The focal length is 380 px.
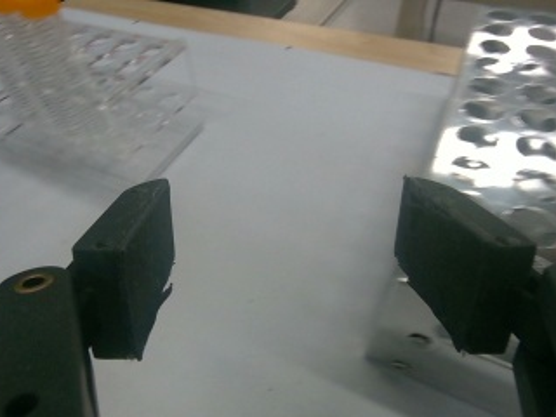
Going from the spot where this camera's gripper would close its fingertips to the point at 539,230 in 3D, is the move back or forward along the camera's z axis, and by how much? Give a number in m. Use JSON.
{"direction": "forward", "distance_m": 0.028}

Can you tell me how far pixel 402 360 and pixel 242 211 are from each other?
0.129 meters

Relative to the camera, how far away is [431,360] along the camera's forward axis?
157 mm

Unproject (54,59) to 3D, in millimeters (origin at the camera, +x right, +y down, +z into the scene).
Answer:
(-128, -85, 209)

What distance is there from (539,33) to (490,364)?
8.35 inches

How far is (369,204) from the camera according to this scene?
25.0 centimetres

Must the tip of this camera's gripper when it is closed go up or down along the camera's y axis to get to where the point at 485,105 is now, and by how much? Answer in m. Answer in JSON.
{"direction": "up", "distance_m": 0.058}

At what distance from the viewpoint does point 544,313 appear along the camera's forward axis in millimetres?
67

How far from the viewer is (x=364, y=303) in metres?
0.204

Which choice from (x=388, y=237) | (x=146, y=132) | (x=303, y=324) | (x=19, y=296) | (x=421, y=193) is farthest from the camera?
(x=146, y=132)

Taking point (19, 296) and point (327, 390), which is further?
point (327, 390)

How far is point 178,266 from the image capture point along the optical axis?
22.0 cm

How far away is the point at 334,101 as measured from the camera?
1.067 feet

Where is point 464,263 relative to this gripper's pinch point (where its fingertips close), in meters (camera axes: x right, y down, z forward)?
(0.035, 0.005, -0.034)

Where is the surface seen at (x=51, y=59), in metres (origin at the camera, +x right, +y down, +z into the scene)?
(-0.130, -0.085, 0.209)

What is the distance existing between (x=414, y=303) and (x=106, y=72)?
219mm

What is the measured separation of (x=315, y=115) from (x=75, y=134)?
0.604 ft

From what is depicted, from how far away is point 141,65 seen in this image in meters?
0.235

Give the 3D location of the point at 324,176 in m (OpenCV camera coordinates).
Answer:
(0.032, -0.023, 0.267)

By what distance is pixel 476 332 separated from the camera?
7.7 centimetres

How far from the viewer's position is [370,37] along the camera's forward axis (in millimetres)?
442

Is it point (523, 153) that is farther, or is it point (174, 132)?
point (174, 132)

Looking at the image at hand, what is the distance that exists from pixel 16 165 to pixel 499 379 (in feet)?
1.086

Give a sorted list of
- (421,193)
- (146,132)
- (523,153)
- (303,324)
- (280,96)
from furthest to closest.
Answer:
(280,96) > (146,132) > (303,324) > (523,153) > (421,193)

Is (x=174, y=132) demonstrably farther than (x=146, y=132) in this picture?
Yes

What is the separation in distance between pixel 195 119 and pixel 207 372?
204mm

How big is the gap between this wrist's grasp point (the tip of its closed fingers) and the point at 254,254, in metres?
0.116
